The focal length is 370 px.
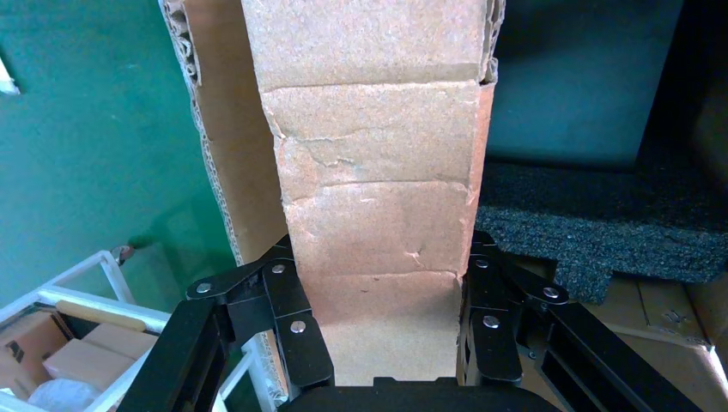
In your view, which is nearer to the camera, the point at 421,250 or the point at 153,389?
the point at 153,389

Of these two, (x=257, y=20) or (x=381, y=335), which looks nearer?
(x=257, y=20)

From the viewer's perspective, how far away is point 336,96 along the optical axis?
0.310 feet

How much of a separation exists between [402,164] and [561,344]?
6.6cm

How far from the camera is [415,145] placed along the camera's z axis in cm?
9.9

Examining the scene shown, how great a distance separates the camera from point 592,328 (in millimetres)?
97

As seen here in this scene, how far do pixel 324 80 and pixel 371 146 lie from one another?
0.067 ft

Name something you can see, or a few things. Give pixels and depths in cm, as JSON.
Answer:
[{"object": "small cardboard box", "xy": [379, 163], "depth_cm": 10.2}]

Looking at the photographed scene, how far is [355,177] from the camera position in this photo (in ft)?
0.34

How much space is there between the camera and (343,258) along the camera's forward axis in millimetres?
118

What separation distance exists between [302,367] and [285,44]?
76mm

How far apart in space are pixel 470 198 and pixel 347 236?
0.125 feet

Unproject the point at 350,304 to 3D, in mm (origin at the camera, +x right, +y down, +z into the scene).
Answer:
(-5, 32, 126)

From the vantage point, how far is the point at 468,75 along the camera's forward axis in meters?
0.09

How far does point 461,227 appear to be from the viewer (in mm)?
110

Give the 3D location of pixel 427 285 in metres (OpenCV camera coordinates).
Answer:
(0.020, 0.024, 0.121)

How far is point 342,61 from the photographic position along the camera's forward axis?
0.297 feet
